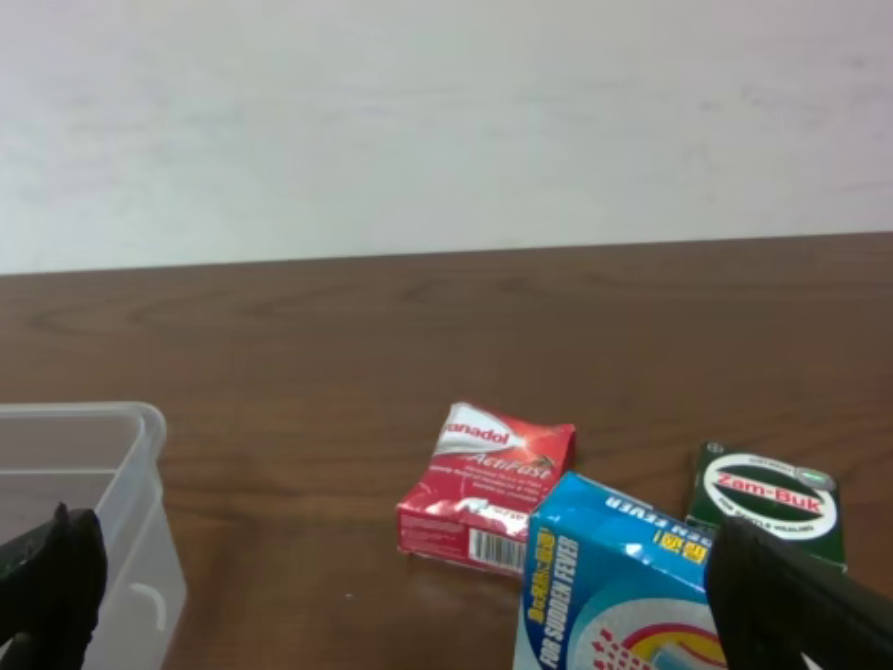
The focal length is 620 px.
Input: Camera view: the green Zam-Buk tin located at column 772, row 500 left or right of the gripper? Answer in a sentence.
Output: Relative to my fingers, the green Zam-Buk tin located at column 772, row 500 is on my right.
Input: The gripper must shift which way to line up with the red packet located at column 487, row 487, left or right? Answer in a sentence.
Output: For alignment with the red packet located at column 487, row 487, the direction of travel is right.
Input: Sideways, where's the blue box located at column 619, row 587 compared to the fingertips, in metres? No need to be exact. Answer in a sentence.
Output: Centering the tool tip on the blue box located at column 619, row 587 calls for a sideways translation of 0.06 metres to the right.
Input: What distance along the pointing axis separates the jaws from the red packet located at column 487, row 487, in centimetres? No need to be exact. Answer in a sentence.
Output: Projected onto the approach axis, the distance from the fingertips to the red packet located at column 487, row 487 comes to 16 centimetres.
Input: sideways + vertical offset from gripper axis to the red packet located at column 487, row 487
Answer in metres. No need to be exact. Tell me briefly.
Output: Move 0.04 metres to the right and 0.11 metres down.
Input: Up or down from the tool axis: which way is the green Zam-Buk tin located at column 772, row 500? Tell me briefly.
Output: It's down in the gripper's frame.
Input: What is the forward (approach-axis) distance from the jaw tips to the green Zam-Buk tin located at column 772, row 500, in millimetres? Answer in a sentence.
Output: The along-axis distance from the fingertips to the green Zam-Buk tin located at column 772, row 500 works out to 155 millimetres.
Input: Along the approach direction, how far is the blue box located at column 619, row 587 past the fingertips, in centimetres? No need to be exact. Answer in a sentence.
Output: Only counting the approach direction, the blue box located at column 619, row 587 is forward of the fingertip plane by 6 centimetres.
